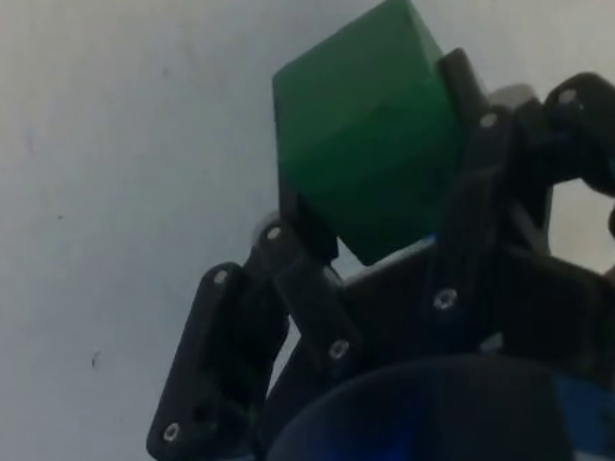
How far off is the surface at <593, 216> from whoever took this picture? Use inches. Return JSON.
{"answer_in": 18.3}
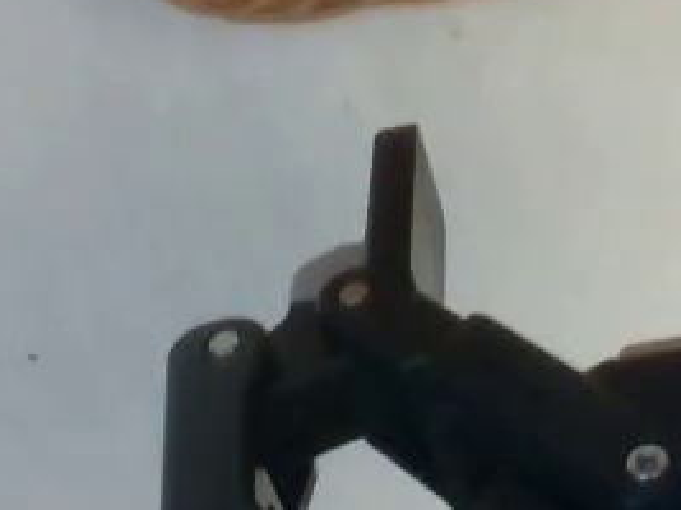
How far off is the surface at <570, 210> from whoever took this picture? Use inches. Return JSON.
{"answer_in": 17.6}
